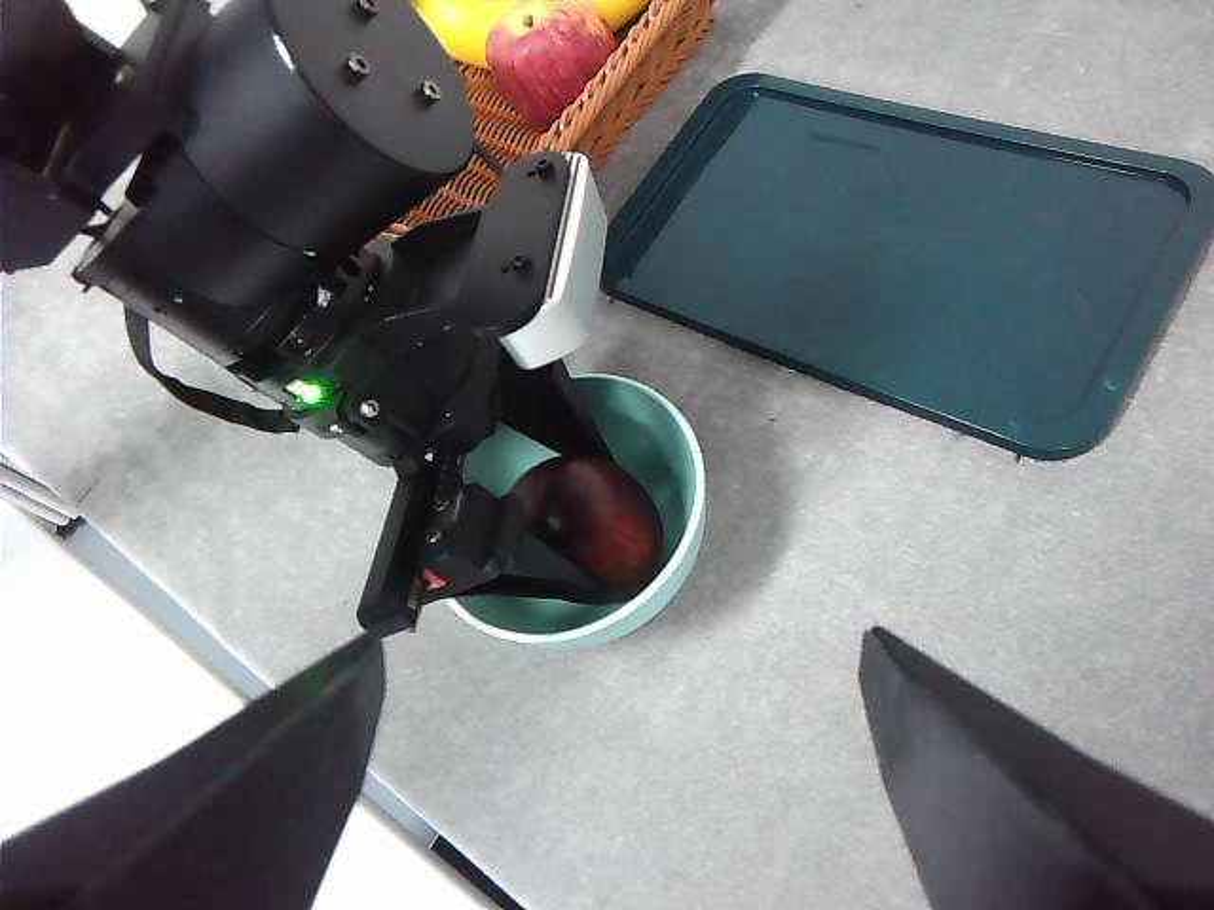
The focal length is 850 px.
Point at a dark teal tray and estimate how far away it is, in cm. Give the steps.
Pixel: (911, 249)
Edge pixels: (669, 145), (1166, 331)
Size in the image = √((1166 − 669)² + (331 − 145)²) = 531 px
True size ≈ 27.1 cm
Depth = focal length × true size / size in the image = 850 × 27.1 / 531 = 43.4 cm
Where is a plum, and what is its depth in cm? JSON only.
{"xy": [604, 522], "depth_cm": 32.8}
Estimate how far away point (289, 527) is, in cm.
45.1
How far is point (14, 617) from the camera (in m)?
0.482
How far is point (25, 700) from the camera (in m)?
0.451
